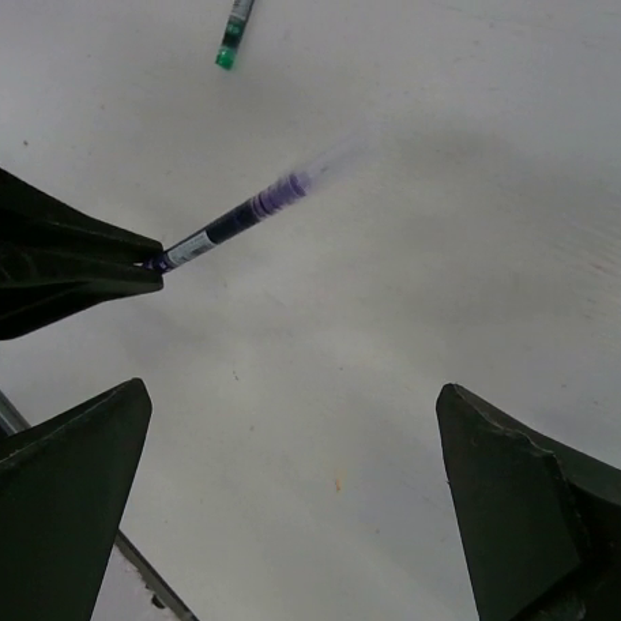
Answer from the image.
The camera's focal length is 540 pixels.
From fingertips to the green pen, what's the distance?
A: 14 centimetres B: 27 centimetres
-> B
